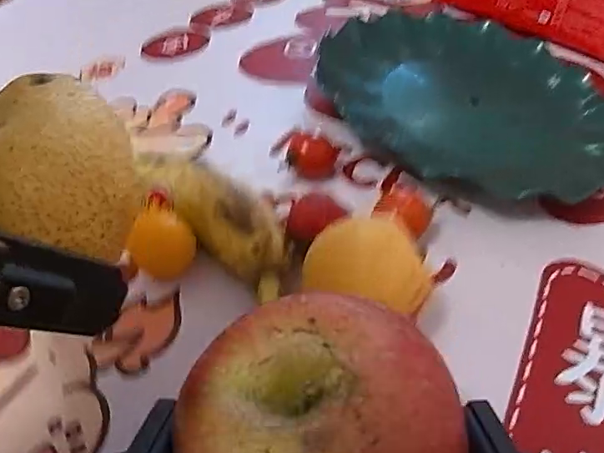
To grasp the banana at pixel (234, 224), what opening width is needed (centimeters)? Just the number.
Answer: 3
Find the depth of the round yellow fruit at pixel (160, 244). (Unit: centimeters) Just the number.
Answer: 22
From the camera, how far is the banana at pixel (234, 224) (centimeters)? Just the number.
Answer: 23
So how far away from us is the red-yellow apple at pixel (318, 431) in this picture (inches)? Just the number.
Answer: 3
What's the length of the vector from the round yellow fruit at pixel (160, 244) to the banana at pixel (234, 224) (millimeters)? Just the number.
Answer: 35
